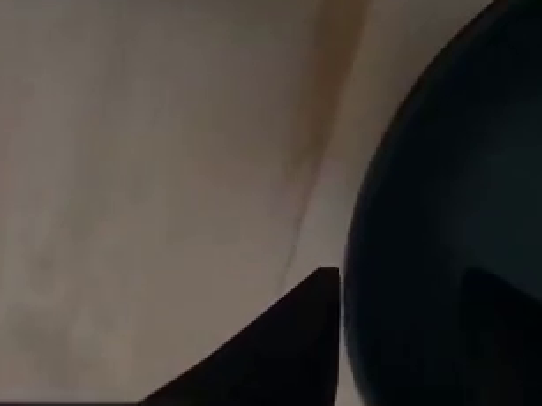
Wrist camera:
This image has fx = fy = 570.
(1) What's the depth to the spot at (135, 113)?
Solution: about 18.8 centimeters
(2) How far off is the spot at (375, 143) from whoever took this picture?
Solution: about 18.6 centimeters
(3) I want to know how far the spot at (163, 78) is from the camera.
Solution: about 18.5 centimeters
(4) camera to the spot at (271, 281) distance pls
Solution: about 20.2 centimeters
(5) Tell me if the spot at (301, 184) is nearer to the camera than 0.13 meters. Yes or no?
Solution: no
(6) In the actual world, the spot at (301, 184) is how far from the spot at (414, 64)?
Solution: about 5.4 centimeters
